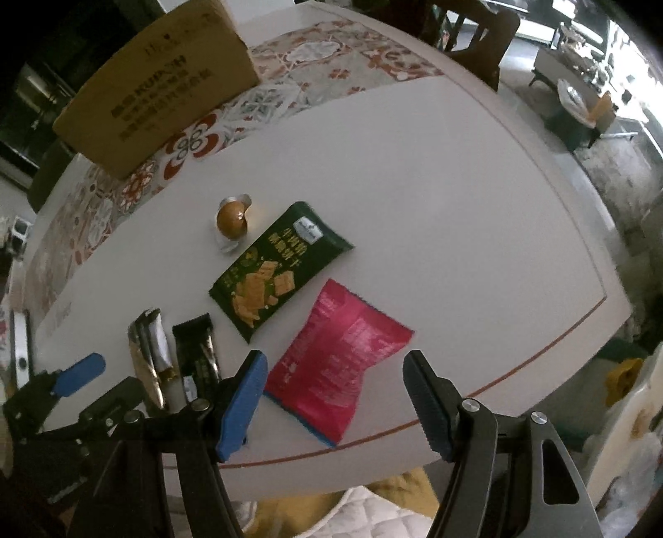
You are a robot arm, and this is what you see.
How much distance separates the camera from the spot at pixel x=367, y=171 (inches)? No need to be exact. Tell me briefly.
Answer:
Looks like 7 inches.
the depth at the spot at pixel x=306, y=449 (inches)? No need to be exact. Tell me briefly.
Answer:
That's 5 inches.
What's the depth of the spot at pixel x=136, y=157 in this frame (inches)? No need to be exact. Tell me briefly.
Answer:
About 9 inches from the camera.
How far apart are the spot at pixel x=306, y=449 and the spot at pixel x=255, y=306 in real space, point to point (inches)? No need to be exact. Tell me briefly.
Answer:
Around 4 inches, point to point.
What depth does the camera see the spot at pixel x=414, y=310 at (inches)? No need to be exact. Tell me briefly.
Answer:
Around 6 inches.
Please determine whether the spot at pixel x=255, y=306 is closer to the camera than the spot at pixel x=235, y=159. (yes/no)
Answer:
yes
